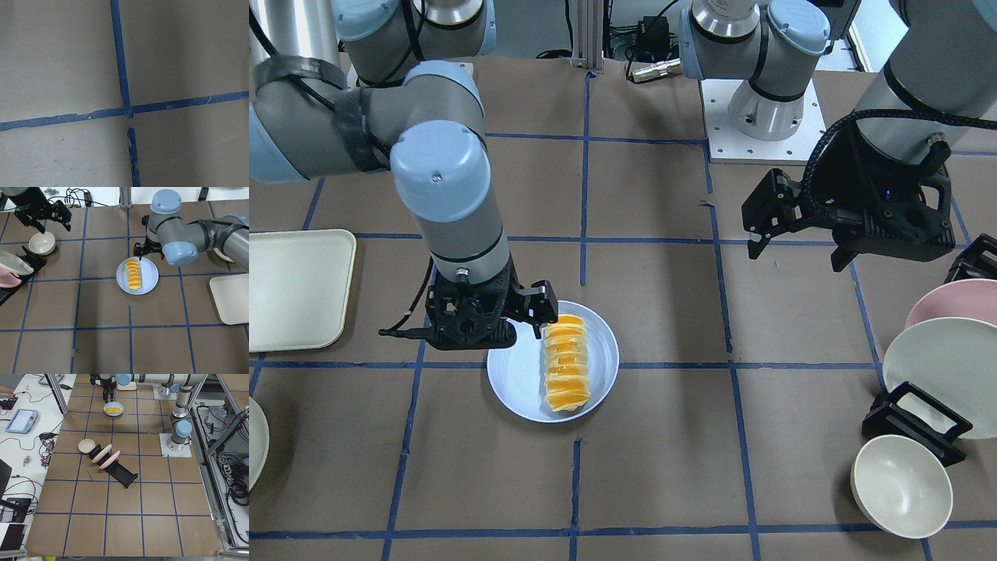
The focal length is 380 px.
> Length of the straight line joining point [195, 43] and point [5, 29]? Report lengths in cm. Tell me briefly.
From point [195, 43] to point [5, 29] it is 22.9 centimetres.
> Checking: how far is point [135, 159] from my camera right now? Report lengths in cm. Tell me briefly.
From the lens, point [135, 159] is about 49.7 centimetres away.
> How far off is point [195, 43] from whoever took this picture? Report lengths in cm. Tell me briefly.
Measured from the camera, point [195, 43] is 47.9 centimetres away.
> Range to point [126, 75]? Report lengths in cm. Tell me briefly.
From the lens, point [126, 75] is about 48.1 centimetres away.
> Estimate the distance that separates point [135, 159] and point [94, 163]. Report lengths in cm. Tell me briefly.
As the crow flies, point [135, 159] to point [94, 163] is 5.2 centimetres.
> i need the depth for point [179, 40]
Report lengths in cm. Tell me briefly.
The distance between the lens and point [179, 40] is 47.7 centimetres.
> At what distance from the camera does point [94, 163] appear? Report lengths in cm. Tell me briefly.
Point [94, 163] appears at a camera distance of 49.5 centimetres.
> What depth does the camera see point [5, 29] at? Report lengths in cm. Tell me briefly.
From the lens, point [5, 29] is about 46.5 centimetres away.
